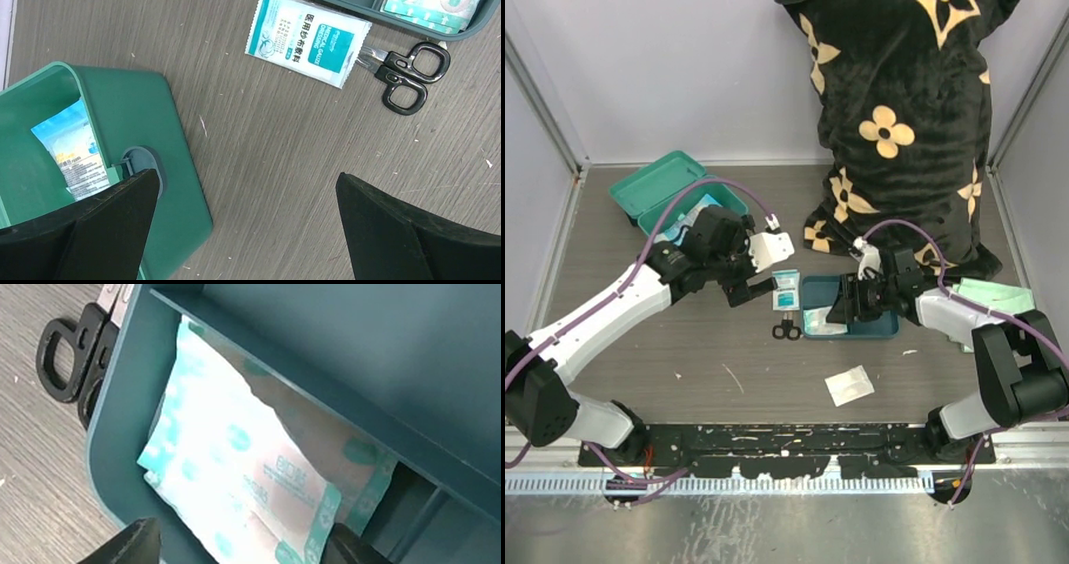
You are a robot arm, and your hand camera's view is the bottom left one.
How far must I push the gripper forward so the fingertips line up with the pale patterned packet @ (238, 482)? 23 millimeters
